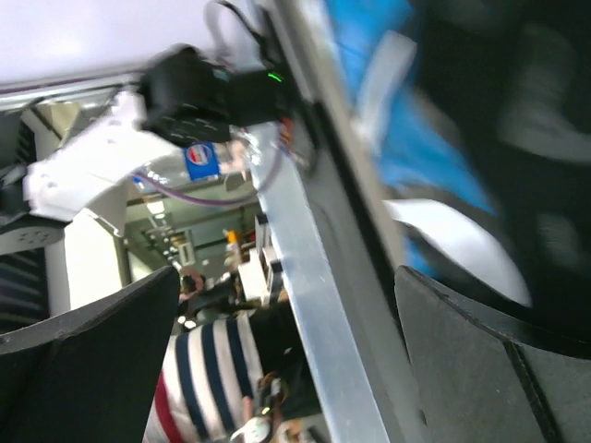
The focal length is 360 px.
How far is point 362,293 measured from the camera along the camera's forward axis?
33.8 cm

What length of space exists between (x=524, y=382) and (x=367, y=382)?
358mm

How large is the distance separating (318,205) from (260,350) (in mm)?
842

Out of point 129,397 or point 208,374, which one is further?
point 208,374

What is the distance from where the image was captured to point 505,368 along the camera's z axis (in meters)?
0.074

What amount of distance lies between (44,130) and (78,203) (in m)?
2.982

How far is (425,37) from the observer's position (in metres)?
0.109

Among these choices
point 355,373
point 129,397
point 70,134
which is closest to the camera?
point 129,397

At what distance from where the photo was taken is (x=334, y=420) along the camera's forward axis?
64.0 centimetres

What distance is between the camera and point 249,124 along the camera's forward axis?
0.399 meters

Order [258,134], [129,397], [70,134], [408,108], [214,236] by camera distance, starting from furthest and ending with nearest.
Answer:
[214,236] → [70,134] → [258,134] → [408,108] → [129,397]

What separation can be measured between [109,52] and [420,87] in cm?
69.6

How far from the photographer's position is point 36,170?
0.397 metres

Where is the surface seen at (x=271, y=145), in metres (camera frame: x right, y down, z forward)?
(-0.038, -0.127, 0.581)

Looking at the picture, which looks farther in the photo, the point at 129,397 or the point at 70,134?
the point at 70,134

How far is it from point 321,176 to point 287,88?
104 millimetres

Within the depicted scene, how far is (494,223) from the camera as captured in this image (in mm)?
105

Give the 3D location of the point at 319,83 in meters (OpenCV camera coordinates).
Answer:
(0.021, -0.120, 0.306)

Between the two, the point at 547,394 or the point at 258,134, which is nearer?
the point at 547,394

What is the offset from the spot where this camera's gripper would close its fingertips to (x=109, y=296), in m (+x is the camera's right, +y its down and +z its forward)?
(-0.051, 0.001, -0.043)

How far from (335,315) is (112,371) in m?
0.378

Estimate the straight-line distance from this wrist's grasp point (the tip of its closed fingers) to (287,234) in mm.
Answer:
489

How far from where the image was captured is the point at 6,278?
268.6 centimetres

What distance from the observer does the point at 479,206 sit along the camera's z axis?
0.356 feet

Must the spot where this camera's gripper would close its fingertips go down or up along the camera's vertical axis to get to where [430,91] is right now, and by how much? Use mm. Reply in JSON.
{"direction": "up", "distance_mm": 62}

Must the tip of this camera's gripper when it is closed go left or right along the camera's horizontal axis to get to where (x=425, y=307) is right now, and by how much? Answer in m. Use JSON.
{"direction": "right", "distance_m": 0.046}

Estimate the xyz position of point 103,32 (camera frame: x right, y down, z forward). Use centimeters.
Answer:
(-32.5, -32.6, 60.7)
